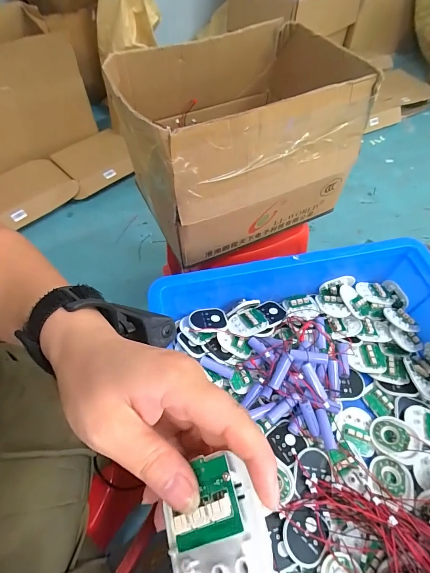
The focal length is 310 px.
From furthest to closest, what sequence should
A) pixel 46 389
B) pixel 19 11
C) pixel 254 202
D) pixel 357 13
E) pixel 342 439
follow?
pixel 357 13 → pixel 19 11 → pixel 254 202 → pixel 342 439 → pixel 46 389

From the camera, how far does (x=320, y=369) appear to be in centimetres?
45.8

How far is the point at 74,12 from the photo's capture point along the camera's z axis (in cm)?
143.6

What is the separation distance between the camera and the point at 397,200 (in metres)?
1.408

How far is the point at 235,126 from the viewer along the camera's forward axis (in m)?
0.390

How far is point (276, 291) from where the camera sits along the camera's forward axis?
0.508m

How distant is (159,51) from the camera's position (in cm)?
49.7

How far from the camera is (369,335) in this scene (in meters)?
0.475

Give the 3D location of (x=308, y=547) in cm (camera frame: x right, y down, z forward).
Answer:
(10.4, 29.1, 35.8)

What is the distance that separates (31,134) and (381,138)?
1.749 meters

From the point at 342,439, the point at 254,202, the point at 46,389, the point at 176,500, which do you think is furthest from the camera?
the point at 254,202

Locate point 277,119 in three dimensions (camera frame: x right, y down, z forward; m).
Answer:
(0.082, -0.220, 0.410)

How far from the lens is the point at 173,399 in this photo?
145mm

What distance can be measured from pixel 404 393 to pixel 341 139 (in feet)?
1.273

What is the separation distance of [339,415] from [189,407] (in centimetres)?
37.2

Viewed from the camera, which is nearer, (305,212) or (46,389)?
(46,389)

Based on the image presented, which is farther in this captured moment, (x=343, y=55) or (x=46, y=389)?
(x=343, y=55)

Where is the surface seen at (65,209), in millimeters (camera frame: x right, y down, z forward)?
(-664, -340, 1382)

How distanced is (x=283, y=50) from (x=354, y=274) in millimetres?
413

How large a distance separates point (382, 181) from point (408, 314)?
1208 mm

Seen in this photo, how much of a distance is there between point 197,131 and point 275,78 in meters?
0.325

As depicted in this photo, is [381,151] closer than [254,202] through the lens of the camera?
No

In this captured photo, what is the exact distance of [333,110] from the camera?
446 mm
